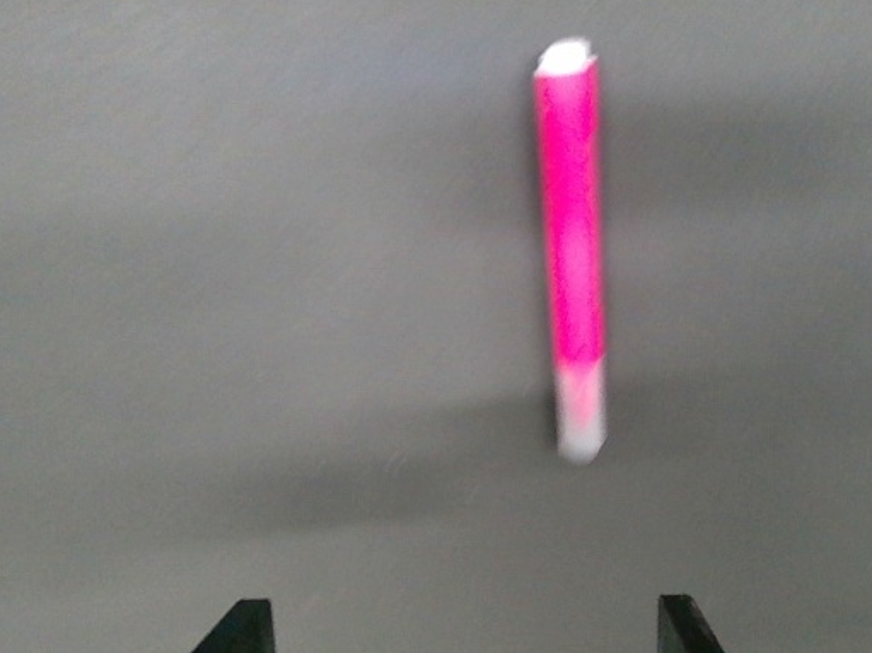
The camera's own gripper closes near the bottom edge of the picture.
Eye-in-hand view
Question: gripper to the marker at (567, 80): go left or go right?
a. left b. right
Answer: b

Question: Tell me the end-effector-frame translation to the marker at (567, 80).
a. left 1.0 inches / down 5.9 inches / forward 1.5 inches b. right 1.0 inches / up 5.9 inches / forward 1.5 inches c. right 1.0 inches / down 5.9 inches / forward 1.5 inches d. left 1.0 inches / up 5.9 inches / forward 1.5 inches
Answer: b

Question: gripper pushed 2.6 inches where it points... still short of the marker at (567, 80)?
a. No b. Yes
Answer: a

